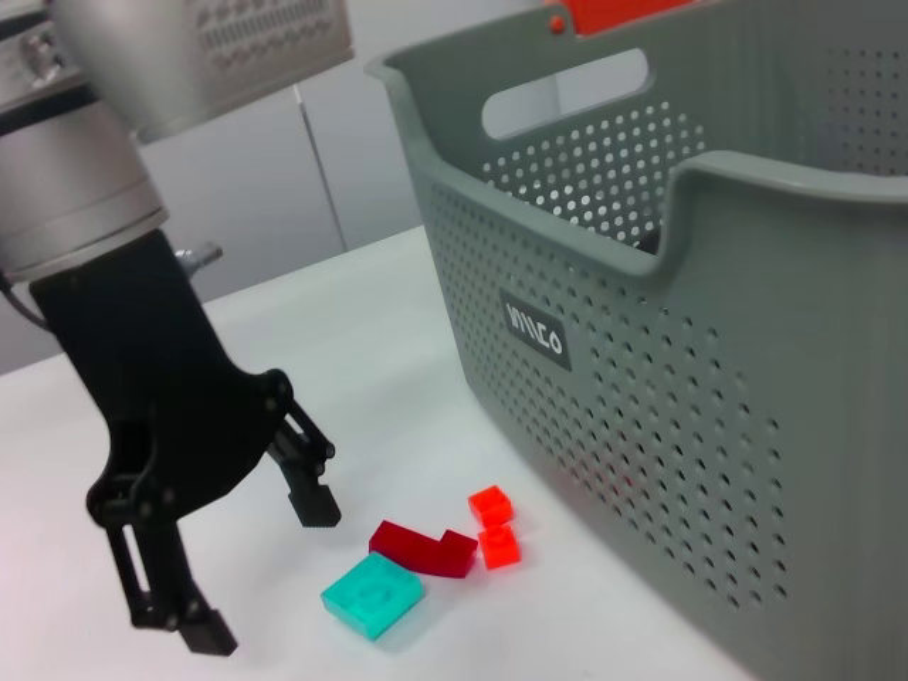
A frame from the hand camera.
Suppose a fan blew on the grey-green storage bin located at (x=707, y=390) from the side that faces the centre of the picture. Which way would it get pushed, right or left?
right
Does moving the grey-green storage bin located at (x=707, y=390) to the image centre require decreasing its x-coordinate?
yes
